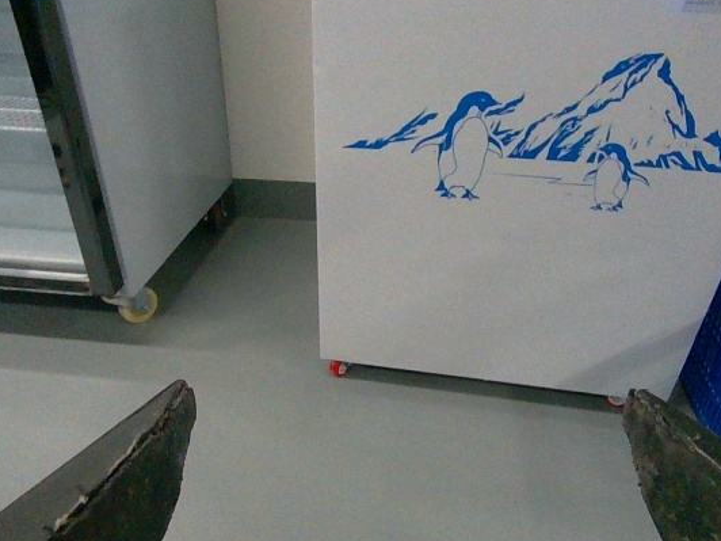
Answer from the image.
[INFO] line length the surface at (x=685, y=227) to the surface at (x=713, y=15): 225 millimeters
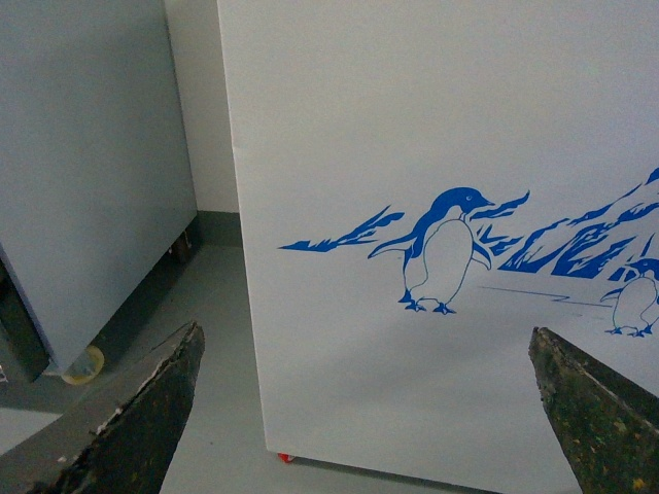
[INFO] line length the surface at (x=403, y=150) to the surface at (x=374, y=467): 424 millimeters
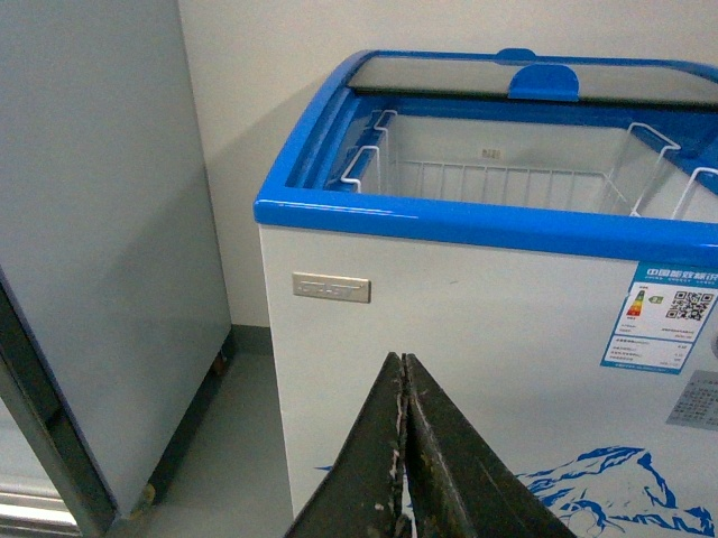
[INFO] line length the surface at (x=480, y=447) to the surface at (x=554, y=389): 381 millimeters
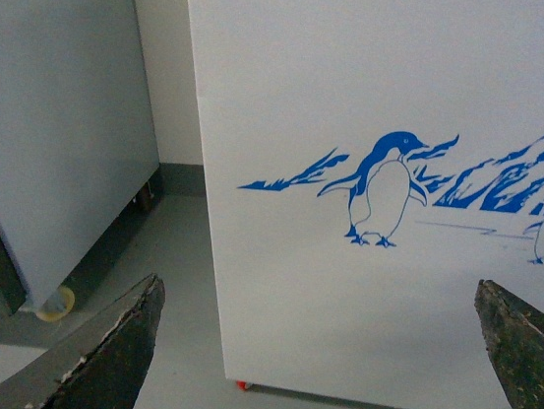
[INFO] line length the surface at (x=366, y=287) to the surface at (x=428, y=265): 71 millimeters
